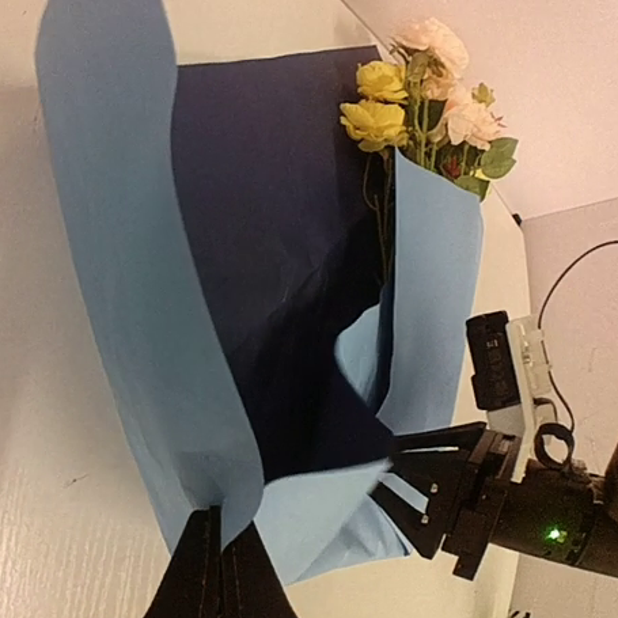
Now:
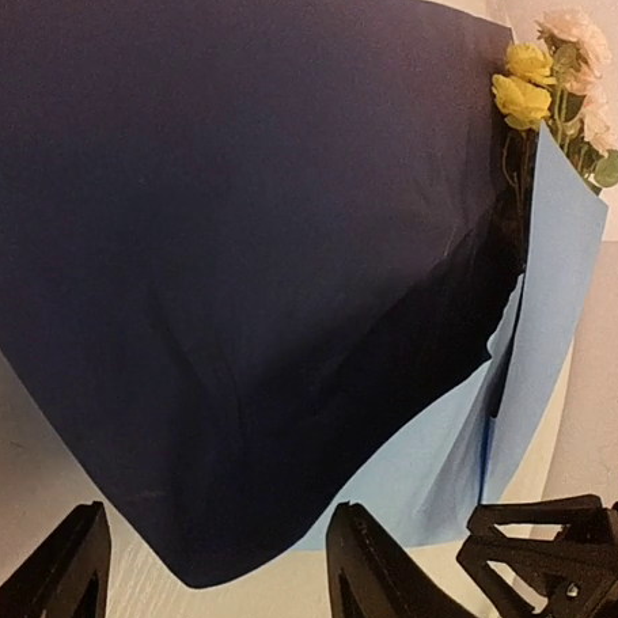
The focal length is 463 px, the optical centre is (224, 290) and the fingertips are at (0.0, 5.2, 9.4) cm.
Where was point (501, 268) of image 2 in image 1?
[368, 288]
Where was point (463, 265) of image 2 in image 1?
[312, 301]
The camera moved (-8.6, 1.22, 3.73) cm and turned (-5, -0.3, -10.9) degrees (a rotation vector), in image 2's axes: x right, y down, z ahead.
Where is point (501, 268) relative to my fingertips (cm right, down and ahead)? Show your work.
Match in image 1: (368, 288)
Lens distortion: too large to triangulate
Estimated depth ≈ 26.1 cm
Right of the camera ≈ 17.8 cm
Down from the camera ≈ -1.4 cm
Offset = (right, down, depth) - fingertips = (17.8, -1.4, 26.1) - (0.0, 5.2, 9.4) = (17.8, -6.6, 16.7) cm
If I closed now, would that point be between the fingertips? no
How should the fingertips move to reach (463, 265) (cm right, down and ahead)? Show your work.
Match in image 1: (312, 301)
Lens distortion: too large to triangulate
Estimated depth ≈ 23.8 cm
Right of the camera ≈ 13.5 cm
Down from the camera ≈ -1.4 cm
Offset = (right, down, depth) - fingertips = (13.5, -1.4, 23.8) - (0.0, 5.2, 9.4) = (13.5, -6.6, 14.4) cm
If I closed now, would that point be between the fingertips? no
